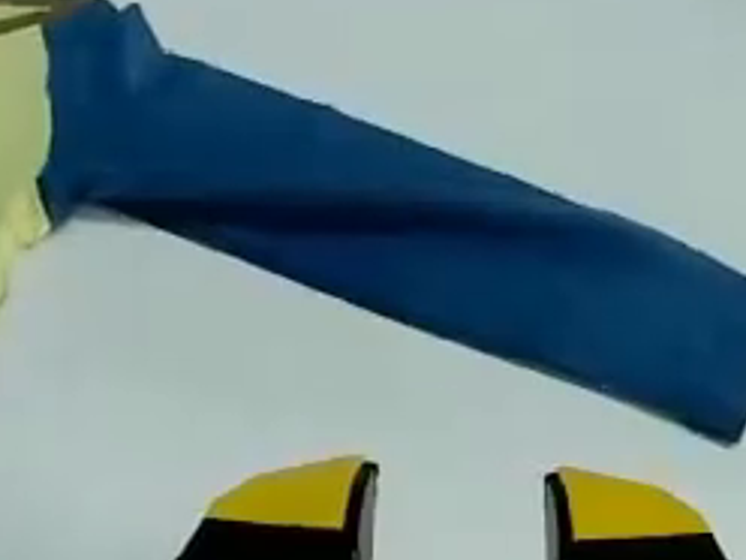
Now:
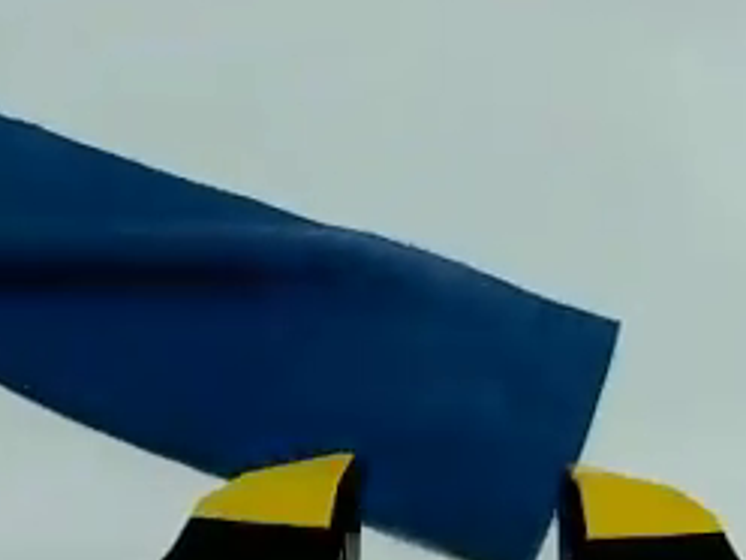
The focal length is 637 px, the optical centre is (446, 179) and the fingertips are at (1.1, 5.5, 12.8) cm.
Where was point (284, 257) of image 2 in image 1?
[553, 222]
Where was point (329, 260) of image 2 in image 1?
[582, 230]
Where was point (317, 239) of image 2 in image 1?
[572, 213]
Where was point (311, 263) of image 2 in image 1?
[569, 231]
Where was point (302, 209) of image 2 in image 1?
[555, 189]
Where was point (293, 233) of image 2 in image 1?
[554, 207]
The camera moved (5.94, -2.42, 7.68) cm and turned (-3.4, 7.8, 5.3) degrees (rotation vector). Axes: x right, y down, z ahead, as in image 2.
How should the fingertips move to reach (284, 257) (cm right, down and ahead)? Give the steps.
Same point in image 1: (553, 222)
Lens distortion: small
With the camera's turn undone = (553, 222) rotated by (3.4, -7.8, -5.3) degrees = (467, 178)
Disparity in x = 467 − 284 = 183 px
Pixels from centre = 467 − 446 = 21 px
Depth = (focal length × move right − pixels from centre × move ahead) / disparity = (637 × 5.94 − 21 × 7.68) / 183 = (3783.78 − 161.28) / 183 = 3622.5 / 183 = 19.8 cm
Right of the camera ≈ -5.2 cm
Down from the camera ≈ 2.5 cm
Offset = (right, down, depth) − fingertips = (-5.2, 2.5, 19.8) − (1.1, 5.5, 12.8) = (-6.3, -3.0, 7.0) cm
Is that point where the fingertips would close? no
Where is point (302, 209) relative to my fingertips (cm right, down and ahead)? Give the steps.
Same point in image 1: (555, 189)
Lens distortion: small
With the camera's turn undone = (555, 189) rotated by (3.4, -7.8, -5.3) degrees = (466, 145)
Disparity in x = 466 − 302 = 164 px
Pixels from centre = 466 − 446 = 20 px
Depth = (focal length × move right − pixels from centre × move ahead) / disparity = (637 × 5.94 − 20 × 7.68) / 164 = (3783.78 − 153.6) / 164 = 3630.18 / 164 = 22.1 cm
Right of the camera = (x − centre x) × depth / focal length = (302 − 446) × 22.1 / 637 = -5.0 cm
Down from the camera = (y − centre y) × depth / focal length = (209 − 179) × 22.1 / 637 = 1.0 cm
Offset = (right, down, depth) − fingertips = (-5.0, 1.0, 22.1) − (1.1, 5.5, 12.8) = (-6.1, -4.5, 9.3) cm
Is that point where the fingertips would close? no
